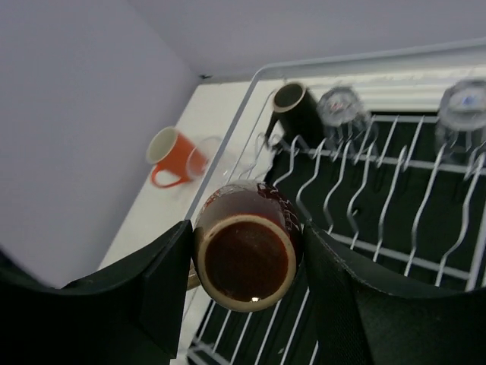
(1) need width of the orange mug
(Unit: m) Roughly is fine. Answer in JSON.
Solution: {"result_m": 0.11}
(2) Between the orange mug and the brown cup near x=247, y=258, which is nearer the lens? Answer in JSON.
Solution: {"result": "brown cup"}
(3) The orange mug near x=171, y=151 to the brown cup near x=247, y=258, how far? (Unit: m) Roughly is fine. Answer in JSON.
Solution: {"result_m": 0.47}
